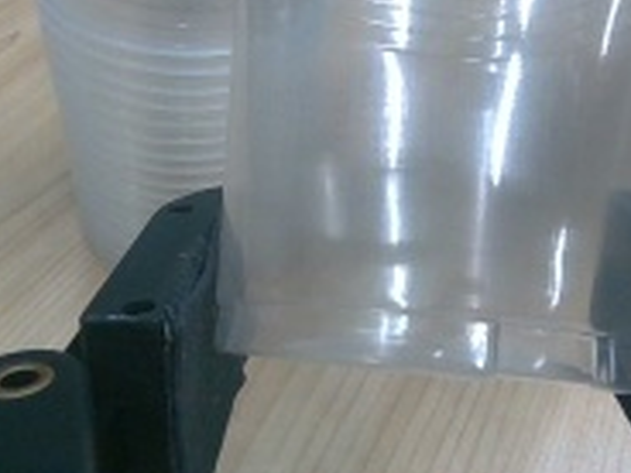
the surface at 32,53 vs the surface at 231,248 nearer:
The surface at 231,248.
the surface at 420,231 depth (from camera):
7.9 cm.
nearest pick (the surface at 300,423, the surface at 341,25):
The surface at 341,25.
spatial distance the surface at 420,231 to the surface at 32,53:
26.7 cm.
distance between the surface at 341,25 and the surface at 101,327:
4.0 cm.
camera-to-surface at 101,327 distance:
7.4 cm.
